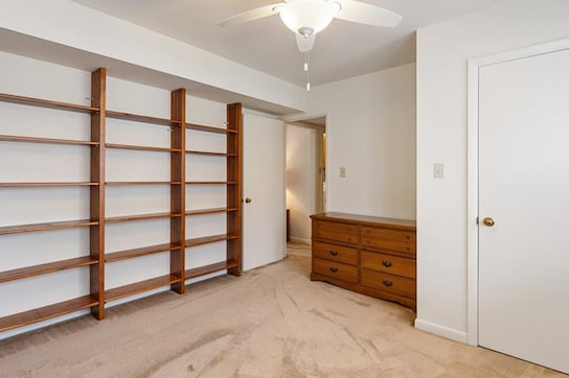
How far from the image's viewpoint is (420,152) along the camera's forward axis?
2607 millimetres

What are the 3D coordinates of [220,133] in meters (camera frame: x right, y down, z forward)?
(-0.83, -0.72, 3.88)

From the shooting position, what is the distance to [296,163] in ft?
19.1

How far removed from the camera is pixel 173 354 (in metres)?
2.16

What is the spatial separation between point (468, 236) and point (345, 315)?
4.00ft

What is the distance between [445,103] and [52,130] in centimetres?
323

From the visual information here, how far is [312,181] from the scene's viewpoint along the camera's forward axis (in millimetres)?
5665

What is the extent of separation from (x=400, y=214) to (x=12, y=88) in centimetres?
381

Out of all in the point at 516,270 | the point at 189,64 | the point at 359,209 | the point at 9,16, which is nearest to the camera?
the point at 9,16

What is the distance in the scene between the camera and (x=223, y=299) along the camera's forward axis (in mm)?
3148

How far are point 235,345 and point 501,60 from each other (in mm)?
2819

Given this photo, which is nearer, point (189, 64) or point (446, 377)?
point (446, 377)

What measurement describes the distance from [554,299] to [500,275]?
0.30 meters

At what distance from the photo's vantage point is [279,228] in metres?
4.62

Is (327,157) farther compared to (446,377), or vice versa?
(327,157)

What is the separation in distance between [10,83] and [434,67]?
334cm

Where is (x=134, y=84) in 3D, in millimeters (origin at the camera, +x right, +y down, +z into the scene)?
(-1511, -1059, 3013)

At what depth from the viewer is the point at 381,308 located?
2956mm

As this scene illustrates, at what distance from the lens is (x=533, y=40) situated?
2090 millimetres

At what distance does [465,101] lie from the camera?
236cm

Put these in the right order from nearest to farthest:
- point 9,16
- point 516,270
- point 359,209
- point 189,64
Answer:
1. point 9,16
2. point 516,270
3. point 189,64
4. point 359,209

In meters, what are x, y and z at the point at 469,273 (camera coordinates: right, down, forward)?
(1.40, 0.63, 2.38)

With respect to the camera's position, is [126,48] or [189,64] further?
[189,64]
